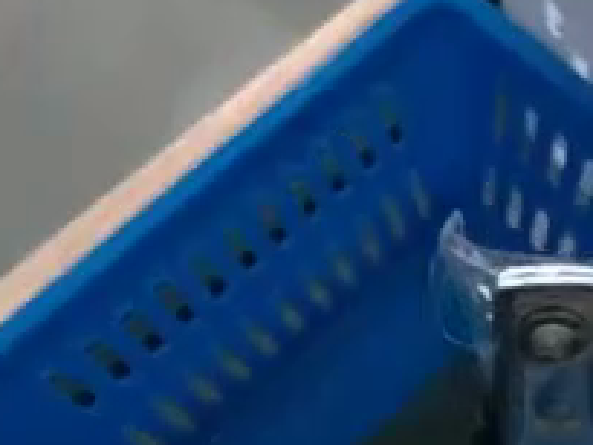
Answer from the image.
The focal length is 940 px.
Depth to the blue basket at x=232, y=325, please. Use cm.
17.6
Relative to the camera, is point x=67, y=316 farther off than point x=284, y=287? Answer yes or no.
No
Distance from the blue basket at x=232, y=325 to point x=120, y=235, in cm?
3.4
